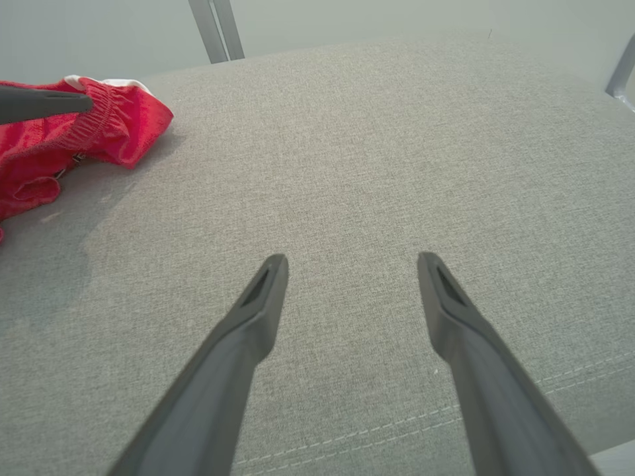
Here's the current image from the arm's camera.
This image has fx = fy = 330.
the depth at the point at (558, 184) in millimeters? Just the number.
234
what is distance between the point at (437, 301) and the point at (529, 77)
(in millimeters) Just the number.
375
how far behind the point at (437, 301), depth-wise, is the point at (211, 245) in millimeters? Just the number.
144
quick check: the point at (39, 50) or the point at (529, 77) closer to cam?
point at (529, 77)
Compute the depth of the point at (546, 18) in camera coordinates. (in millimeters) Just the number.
709
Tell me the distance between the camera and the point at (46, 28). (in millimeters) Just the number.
636
